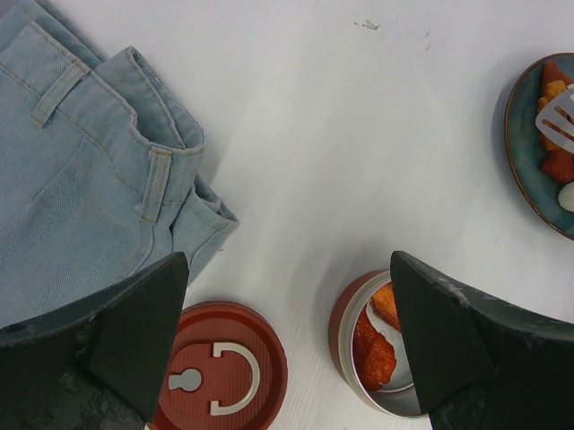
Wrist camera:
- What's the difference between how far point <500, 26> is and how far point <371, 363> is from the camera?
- 11.9 cm
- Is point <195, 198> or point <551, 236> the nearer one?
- point <195, 198>
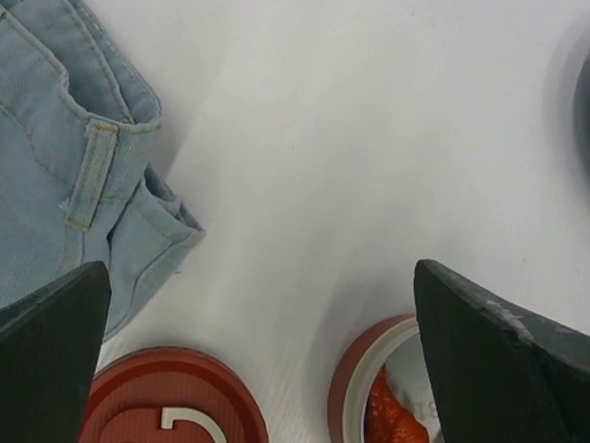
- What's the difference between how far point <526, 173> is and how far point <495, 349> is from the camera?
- 28.1 cm
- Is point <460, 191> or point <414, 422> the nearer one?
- point <414, 422>
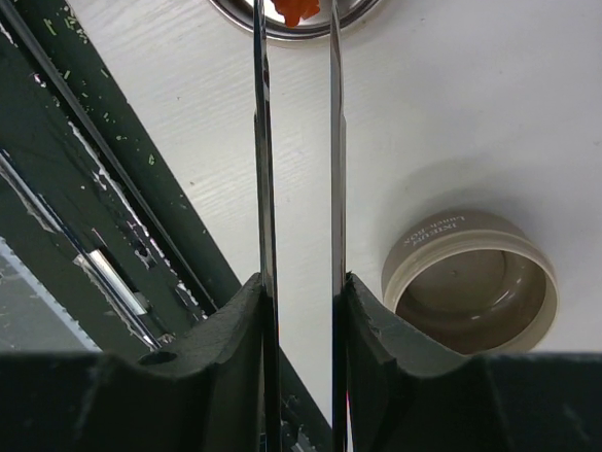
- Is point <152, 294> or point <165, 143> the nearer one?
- point <165, 143>
